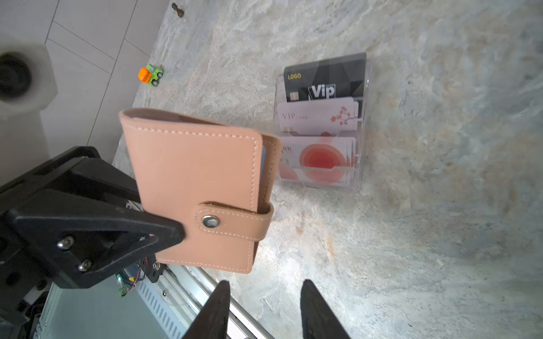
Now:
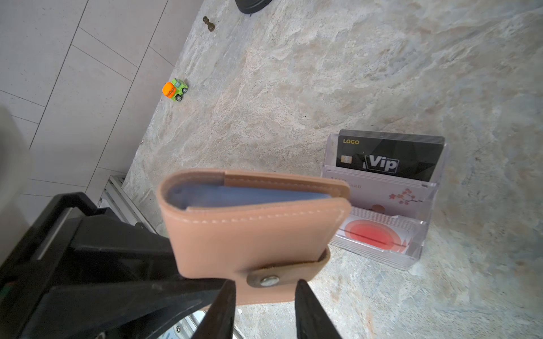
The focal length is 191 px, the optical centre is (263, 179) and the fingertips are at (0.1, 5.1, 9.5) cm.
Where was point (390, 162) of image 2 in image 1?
[329, 89]
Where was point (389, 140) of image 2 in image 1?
[323, 66]
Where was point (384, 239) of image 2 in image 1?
[331, 161]
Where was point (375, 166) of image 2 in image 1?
[318, 97]
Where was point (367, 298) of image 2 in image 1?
[327, 225]
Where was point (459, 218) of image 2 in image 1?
[399, 136]
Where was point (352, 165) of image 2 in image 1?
[300, 100]
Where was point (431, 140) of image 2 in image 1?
[355, 57]
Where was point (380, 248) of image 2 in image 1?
[329, 169]
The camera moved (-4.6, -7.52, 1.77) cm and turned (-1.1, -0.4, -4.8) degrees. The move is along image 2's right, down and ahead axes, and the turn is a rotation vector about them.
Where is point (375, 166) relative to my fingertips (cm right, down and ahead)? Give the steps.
Match in image 1: (318, 97)
Lens distortion: small, but non-square pixels can throw off triangulation
Depth by eye ~ 20.1 cm
Right of the camera = (x - centre x) * depth / focal length = (375 - 263) * 20.1 / 191 = 11.8 cm
Down from the camera = (y - centre y) * depth / focal length = (166 - 179) * 20.1 / 191 = -1.4 cm
From the fingertips = (right, down, depth) - fingertips = (11.8, -1.4, 20.1) - (0.1, 5.1, 9.5) = (11.7, -6.5, 10.6) cm
Between the fingers? no
